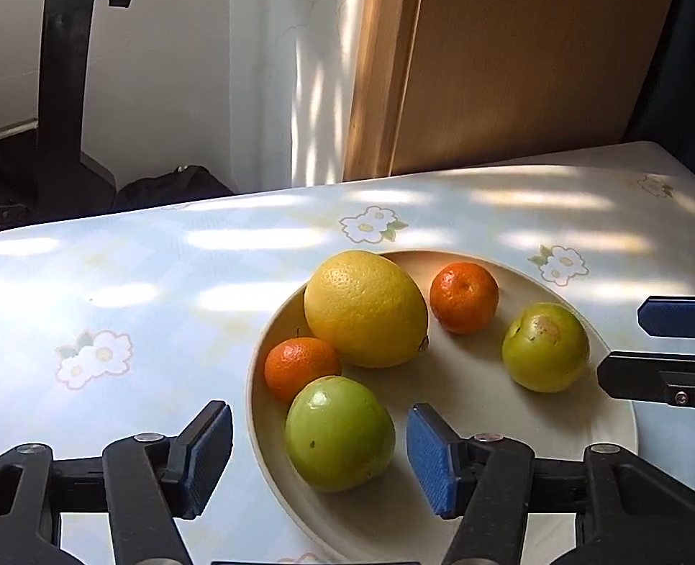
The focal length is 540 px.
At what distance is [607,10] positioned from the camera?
1.327 feet

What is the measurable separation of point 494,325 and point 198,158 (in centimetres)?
86.3

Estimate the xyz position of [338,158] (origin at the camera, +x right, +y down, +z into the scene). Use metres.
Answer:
(-0.009, -0.126, 0.540)

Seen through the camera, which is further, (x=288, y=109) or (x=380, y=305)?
(x=288, y=109)

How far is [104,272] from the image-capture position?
0.311 meters

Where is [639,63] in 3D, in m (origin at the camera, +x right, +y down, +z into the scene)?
(0.306, -0.227, 0.467)

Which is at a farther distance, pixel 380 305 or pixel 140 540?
pixel 380 305

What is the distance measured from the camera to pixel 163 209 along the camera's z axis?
0.369 meters

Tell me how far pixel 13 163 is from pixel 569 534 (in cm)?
71.6

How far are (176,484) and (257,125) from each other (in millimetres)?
787

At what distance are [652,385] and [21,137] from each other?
2.308ft

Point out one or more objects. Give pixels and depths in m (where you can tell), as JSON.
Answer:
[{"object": "large yellow citrus", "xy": [366, 306], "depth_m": 0.246}, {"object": "cream plate", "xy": [607, 432]}]

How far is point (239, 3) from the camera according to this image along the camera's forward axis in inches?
30.45

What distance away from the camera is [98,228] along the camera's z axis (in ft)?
1.117

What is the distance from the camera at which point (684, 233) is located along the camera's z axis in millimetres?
411

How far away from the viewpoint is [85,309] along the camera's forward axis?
0.287 metres

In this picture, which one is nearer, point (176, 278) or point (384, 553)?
point (384, 553)

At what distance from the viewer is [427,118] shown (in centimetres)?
42.5
